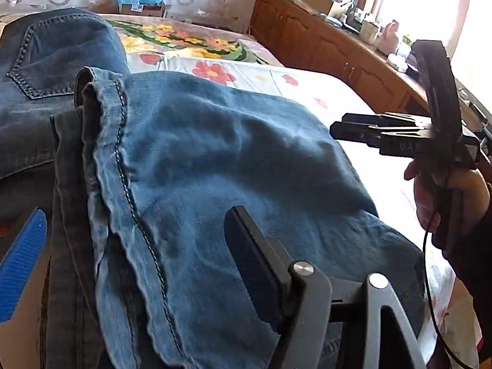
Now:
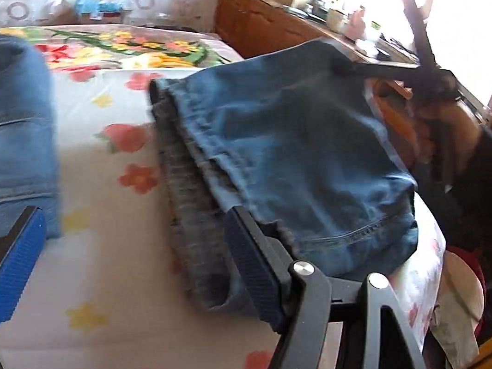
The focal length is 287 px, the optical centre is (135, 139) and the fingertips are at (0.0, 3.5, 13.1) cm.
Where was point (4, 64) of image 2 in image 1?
[85, 37]
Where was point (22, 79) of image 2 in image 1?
[110, 52]
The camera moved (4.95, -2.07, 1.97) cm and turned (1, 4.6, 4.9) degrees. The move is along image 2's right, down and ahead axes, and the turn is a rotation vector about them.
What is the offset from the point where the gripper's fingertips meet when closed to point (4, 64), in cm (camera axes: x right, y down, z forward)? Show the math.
Same point in image 1: (85, 37)
Lens distortion: too large to triangulate
Depth ~ 26.6 cm
Right of the camera ~ -13.4 cm
Down from the camera ~ -7.8 cm
Offset = (right, down, depth) - fingertips = (-13.4, -7.8, 26.6) - (0.0, 3.5, 13.1) = (-13.4, -11.3, 13.5) cm
Between the fingers? no
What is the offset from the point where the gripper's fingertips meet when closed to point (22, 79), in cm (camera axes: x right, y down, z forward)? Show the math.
Same point in image 1: (110, 52)
Lens distortion: too large to triangulate
Depth ~ 25.2 cm
Right of the camera ~ -10.7 cm
Down from the camera ~ -5.7 cm
Offset = (right, down, depth) - fingertips = (-10.7, -5.7, 25.2) - (0.0, 3.5, 13.1) = (-10.7, -9.2, 12.1) cm
Between the fingers? no
